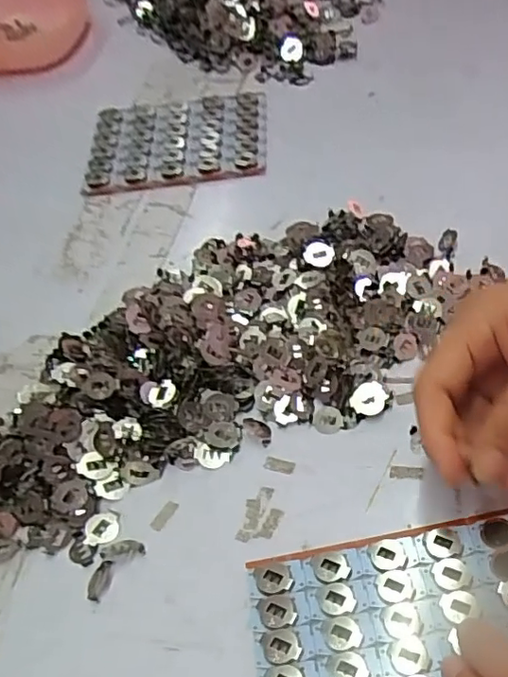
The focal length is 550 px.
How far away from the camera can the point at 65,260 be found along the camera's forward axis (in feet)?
1.681

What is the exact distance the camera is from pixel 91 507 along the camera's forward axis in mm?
336

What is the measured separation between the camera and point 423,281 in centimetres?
39.0

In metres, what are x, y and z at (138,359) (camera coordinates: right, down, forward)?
(-0.067, 0.022, 0.393)

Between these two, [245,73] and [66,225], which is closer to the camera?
[66,225]

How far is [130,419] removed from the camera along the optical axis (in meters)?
0.362

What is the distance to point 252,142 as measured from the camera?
55.7cm

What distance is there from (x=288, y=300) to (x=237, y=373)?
0.064 metres

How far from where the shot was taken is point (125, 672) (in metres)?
0.265

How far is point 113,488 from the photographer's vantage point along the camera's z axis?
0.343m

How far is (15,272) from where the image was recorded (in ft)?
1.682

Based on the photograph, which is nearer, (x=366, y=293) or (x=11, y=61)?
(x=366, y=293)

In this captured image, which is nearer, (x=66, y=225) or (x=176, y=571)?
(x=176, y=571)

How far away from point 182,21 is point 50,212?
27.3 cm

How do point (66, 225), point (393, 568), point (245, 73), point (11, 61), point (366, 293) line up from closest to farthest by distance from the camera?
point (393, 568) → point (366, 293) → point (66, 225) → point (245, 73) → point (11, 61)

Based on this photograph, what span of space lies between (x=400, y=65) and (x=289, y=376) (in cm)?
37.5

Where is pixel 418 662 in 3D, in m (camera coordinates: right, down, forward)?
(0.072, 0.147, 0.216)

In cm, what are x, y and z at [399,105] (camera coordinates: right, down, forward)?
(13.7, -19.0, 56.5)

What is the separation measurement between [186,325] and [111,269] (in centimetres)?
11.5

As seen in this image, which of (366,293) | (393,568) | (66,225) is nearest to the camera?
(393,568)

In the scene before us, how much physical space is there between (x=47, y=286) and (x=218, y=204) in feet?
0.463

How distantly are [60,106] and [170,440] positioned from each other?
426mm

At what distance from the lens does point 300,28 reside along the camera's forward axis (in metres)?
0.666
